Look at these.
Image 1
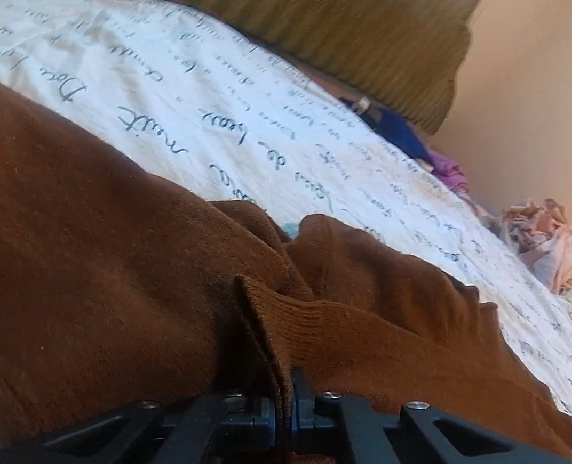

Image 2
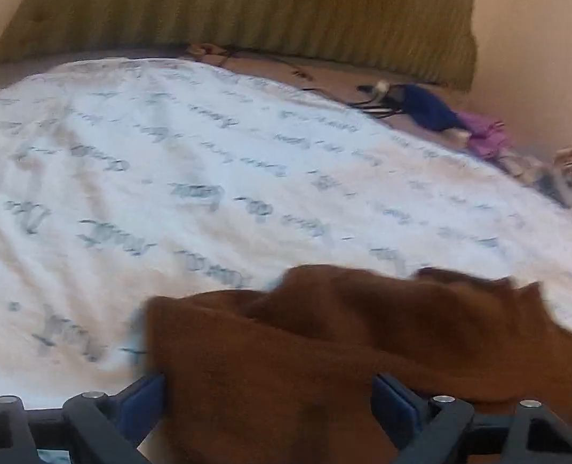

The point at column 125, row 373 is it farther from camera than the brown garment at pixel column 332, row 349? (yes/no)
no
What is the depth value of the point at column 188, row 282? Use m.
0.204 m
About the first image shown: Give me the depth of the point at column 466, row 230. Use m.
0.507 m
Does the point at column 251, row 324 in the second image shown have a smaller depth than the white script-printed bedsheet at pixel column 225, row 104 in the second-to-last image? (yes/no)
yes
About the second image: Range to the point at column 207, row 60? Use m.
0.771 m
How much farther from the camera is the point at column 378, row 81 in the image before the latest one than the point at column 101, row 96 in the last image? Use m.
1.108 m
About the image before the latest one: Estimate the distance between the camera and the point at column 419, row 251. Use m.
0.365 m
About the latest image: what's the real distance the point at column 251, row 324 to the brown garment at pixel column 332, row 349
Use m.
0.043 m
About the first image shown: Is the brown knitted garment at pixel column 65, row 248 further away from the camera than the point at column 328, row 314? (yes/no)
no
